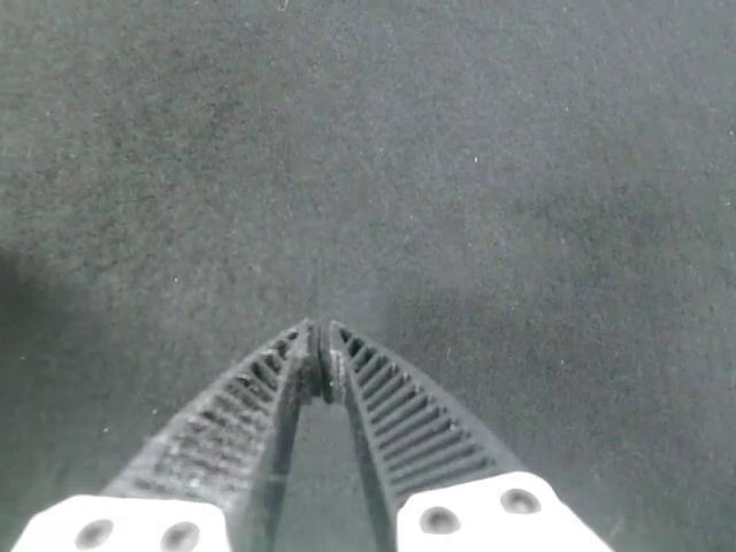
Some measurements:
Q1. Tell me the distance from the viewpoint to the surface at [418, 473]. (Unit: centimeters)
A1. 8.5cm

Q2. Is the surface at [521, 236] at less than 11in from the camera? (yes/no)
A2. Yes

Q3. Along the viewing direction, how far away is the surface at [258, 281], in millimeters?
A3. 179mm

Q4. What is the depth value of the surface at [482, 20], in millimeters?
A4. 220mm

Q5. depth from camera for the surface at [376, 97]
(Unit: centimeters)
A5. 20.5cm

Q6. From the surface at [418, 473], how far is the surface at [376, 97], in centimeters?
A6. 15.6cm

